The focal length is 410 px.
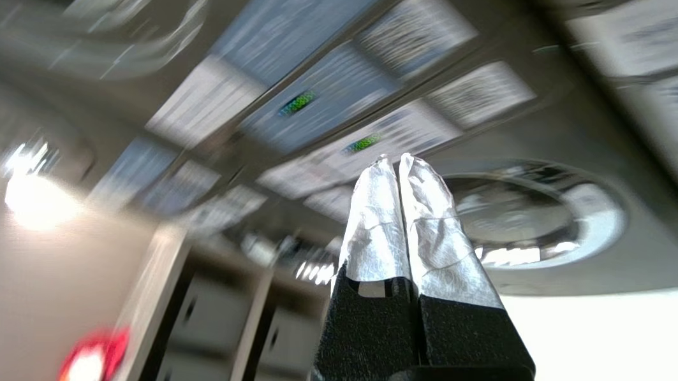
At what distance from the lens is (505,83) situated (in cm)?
51.9

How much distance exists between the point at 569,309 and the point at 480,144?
0.88 metres

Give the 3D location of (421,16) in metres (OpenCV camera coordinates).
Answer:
(0.091, -0.194, 0.454)

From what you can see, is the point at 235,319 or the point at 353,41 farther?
the point at 235,319

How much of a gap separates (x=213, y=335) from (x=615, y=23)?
177.9 cm

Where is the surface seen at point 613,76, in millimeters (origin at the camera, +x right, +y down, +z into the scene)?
(310, -129, 449)

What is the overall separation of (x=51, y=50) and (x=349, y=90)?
0.49 m

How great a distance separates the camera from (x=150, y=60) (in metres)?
0.63

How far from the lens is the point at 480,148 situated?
0.64 metres

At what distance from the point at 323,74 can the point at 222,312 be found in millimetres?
1505

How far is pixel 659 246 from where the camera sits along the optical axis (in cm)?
82.1

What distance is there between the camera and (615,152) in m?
0.62

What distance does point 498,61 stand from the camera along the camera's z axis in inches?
19.41

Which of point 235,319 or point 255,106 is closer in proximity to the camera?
point 255,106

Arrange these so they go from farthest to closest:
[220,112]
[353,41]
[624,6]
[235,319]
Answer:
[235,319], [220,112], [353,41], [624,6]

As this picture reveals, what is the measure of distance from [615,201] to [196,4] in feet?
2.40

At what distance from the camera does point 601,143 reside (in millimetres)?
601

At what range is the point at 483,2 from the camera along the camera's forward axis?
44.1 cm

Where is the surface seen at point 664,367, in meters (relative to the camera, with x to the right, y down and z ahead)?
(0.810, 0.442, 0.989)

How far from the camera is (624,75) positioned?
0.44 metres

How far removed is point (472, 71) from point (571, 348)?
1036 millimetres

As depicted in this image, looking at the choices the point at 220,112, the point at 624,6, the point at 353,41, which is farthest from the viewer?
the point at 220,112

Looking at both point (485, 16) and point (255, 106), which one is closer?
point (485, 16)
